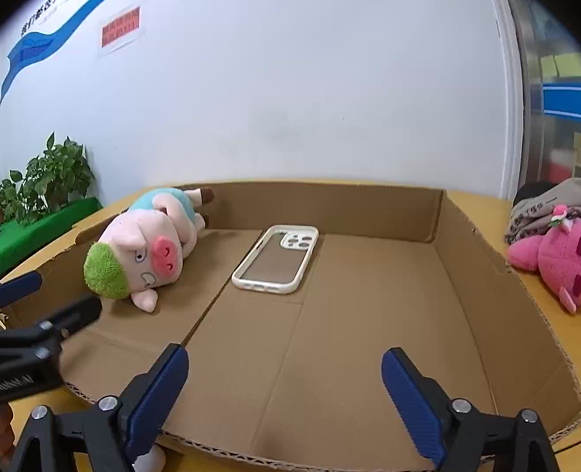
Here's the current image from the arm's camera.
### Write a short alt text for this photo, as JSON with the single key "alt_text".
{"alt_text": "A robot's black grippers near an open cardboard box holding a plush toy and a white-edged phone case"}

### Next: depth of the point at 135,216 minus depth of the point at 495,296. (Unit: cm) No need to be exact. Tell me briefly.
Close to 8 centimeters.

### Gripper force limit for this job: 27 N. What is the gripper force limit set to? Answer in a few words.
27 N

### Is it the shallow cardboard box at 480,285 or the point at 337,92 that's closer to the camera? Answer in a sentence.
The shallow cardboard box at 480,285 is nearer the lens.

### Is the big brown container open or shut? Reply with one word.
Open

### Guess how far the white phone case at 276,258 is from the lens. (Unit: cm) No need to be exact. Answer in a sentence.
The depth is 34 centimeters.

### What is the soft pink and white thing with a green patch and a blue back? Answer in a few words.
a plush toy

